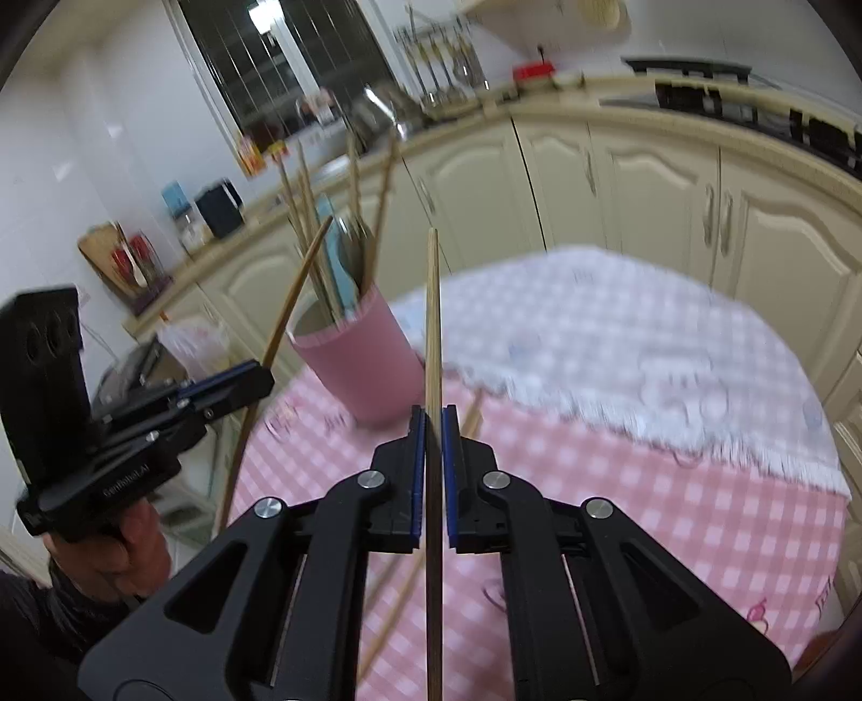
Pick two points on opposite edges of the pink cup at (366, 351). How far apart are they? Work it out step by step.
Actual size ≈ 7.5 cm
Edge pixels: (319, 379), (401, 331)
Size in the image = √((401 − 319)² + (379 − 331)²) = 95 px
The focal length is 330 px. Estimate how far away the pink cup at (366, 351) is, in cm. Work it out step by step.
Depth = focal length × actual size / size in the image = 330 × 7.5 / 95 = 26.1 cm
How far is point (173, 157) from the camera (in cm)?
105.8
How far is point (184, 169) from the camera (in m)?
1.119
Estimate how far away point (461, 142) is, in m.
1.015
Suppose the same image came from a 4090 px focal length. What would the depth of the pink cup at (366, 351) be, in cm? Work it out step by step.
Depth = focal length × actual size / size in the image = 4090 × 7.5 / 95 = 322.9 cm
